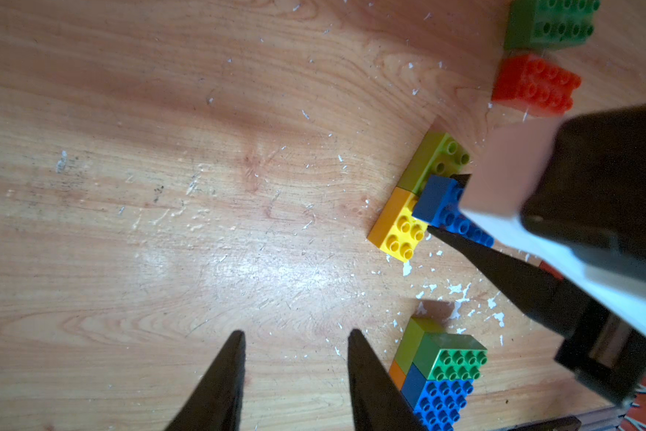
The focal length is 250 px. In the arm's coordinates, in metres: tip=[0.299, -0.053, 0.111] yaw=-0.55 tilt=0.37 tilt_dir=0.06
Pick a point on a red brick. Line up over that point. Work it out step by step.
Red brick: pixel (536, 84)
Spot straight below the gripper: (256, 243)
Error right in the image ≈ 0.221 m
Error up in the image ≈ 0.108 m
Image right, in the arm's axes = (cos(yaw), sin(yaw)) = (cos(-0.55), sin(-0.55)) = (0.853, -0.523)
Image up, in the arm's axes = (-sin(yaw), cos(yaw)) = (0.523, 0.853)
Move = error right × image right + error up × image up = 0.221 × (0.853, -0.523) + 0.108 × (0.523, 0.853) = (0.245, -0.023) m
Target = tip + move = (0.299, -0.053) + (0.245, -0.023) = (0.544, -0.076) m
Length of the move = √(0.245² + (-0.023)²) = 0.246 m
Lined up before the move (within 0.02 m)? 0.246 ≥ 0.02, so no
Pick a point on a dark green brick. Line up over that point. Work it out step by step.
Dark green brick: pixel (551, 19)
Spot straight below the gripper: (256, 243)
Error right in the image ≈ 0.221 m
Error up in the image ≈ 0.150 m
Image right, in the arm's axes = (cos(yaw), sin(yaw)) = (cos(-0.55), sin(-0.55)) = (0.853, -0.523)
Image up, in the arm's axes = (-sin(yaw), cos(yaw)) = (0.523, 0.853)
Move = error right × image right + error up × image up = 0.221 × (0.853, -0.523) + 0.150 × (0.523, 0.853) = (0.267, 0.012) m
Target = tip + move = (0.299, -0.053) + (0.267, 0.012) = (0.566, -0.041) m
Length of the move = √(0.267² + 0.012²) = 0.267 m
Lined up before the move (within 0.02 m)? 0.267 ≥ 0.02, so no
